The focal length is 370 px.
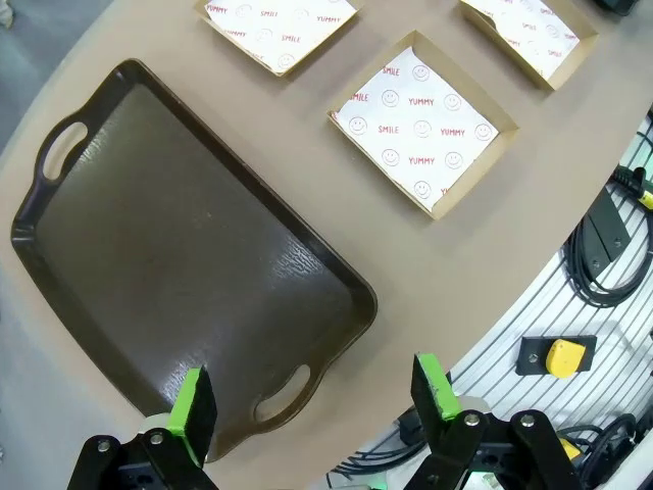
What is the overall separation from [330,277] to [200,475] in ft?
0.93

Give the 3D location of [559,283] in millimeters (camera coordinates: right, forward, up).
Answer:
(361, 487, -51)

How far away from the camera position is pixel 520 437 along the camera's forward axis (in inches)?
3.23

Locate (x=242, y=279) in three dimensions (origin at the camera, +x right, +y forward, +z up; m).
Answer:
(-0.082, 0.361, -0.029)

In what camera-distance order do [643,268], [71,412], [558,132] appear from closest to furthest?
[558,132] < [71,412] < [643,268]

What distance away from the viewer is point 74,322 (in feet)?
1.19

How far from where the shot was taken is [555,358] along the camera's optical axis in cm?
46.5

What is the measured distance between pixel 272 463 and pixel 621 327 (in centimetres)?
60.4

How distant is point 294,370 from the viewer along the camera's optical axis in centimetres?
36.3

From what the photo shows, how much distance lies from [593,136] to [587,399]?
0.45 m

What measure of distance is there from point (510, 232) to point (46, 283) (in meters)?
0.54

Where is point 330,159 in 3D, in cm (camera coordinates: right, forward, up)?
(0.5, 35.1, 8.7)

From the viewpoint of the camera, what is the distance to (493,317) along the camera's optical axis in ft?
1.16

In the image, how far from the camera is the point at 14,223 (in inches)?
13.88

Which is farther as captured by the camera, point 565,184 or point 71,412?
point 71,412

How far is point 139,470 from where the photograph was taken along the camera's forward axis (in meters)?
0.08

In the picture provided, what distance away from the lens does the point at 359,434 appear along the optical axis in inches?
14.47

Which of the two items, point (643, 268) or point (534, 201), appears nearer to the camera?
point (534, 201)

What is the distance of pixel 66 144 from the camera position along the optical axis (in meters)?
0.36

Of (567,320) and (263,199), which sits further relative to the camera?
(567,320)

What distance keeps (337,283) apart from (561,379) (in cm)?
44.3

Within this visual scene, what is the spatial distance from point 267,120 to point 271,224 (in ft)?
0.34

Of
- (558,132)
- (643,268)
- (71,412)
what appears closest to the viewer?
(558,132)
